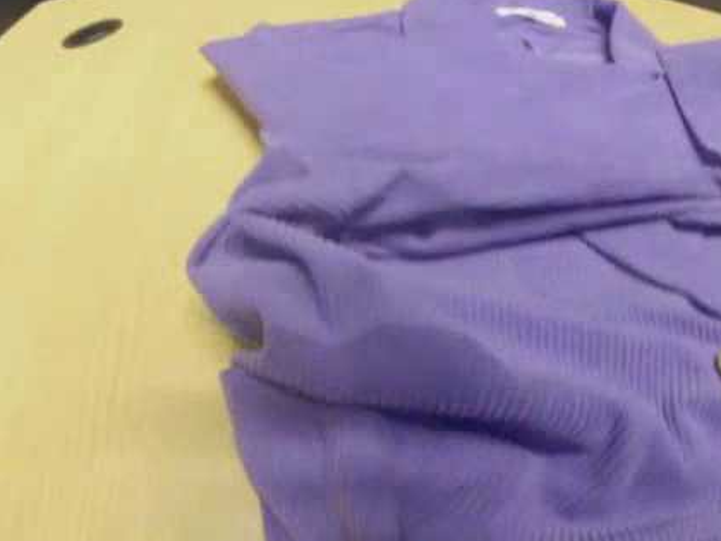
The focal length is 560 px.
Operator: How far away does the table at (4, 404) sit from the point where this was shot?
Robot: The table at (4, 404) sits about 19.9 cm away.
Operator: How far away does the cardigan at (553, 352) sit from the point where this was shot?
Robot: The cardigan at (553, 352) sits about 19.5 cm away.
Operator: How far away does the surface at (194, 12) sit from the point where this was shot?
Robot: The surface at (194, 12) sits about 43.9 cm away.
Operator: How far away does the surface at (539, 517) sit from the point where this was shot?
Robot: The surface at (539, 517) sits about 14.6 cm away.
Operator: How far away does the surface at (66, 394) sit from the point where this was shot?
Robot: The surface at (66, 394) sits about 20.2 cm away.
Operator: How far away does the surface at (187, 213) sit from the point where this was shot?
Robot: The surface at (187, 213) sits about 26.6 cm away.
